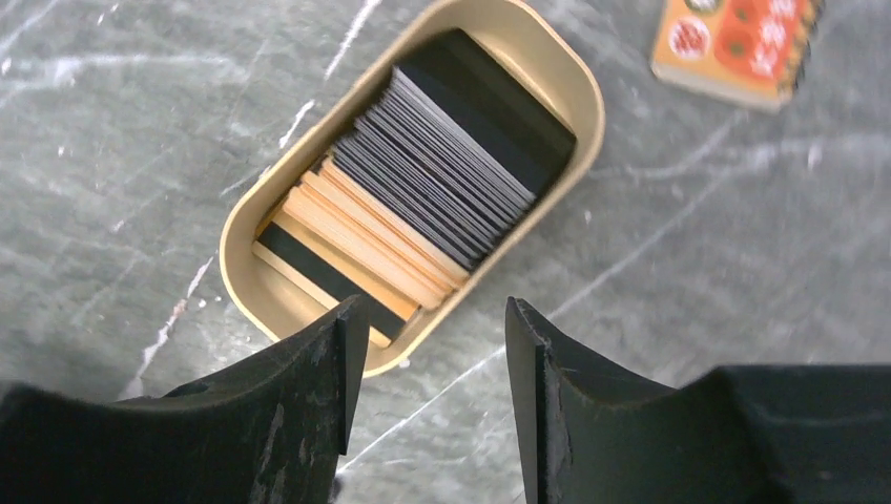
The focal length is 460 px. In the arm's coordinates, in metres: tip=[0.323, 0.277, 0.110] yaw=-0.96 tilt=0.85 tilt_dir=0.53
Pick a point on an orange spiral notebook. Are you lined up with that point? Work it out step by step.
Orange spiral notebook: at (731, 47)
Spot straight below the gripper: (430, 285)
Gap right in the image ≈ 0.167 m
Gap up in the image ≈ 0.127 m
Image right, in the arm's axes = (cos(yaw), sin(yaw)) = (cos(-0.96), sin(-0.96)) = (0.574, -0.819)
Image up, in the arm's axes = (-sin(yaw), cos(yaw)) = (0.819, 0.574)
Move = gap right * image right + gap up * image up = 0.167 * (0.574, -0.819) + 0.127 * (0.819, 0.574) = (0.200, -0.064) m
Goal = tip + move = (0.323, 0.277) + (0.200, -0.064) = (0.523, 0.213) m
Distance to move = sqrt(0.200^2 + (-0.064)^2) = 0.210 m
Lined up (within 0.02 m)? 0.210 >= 0.02, so no
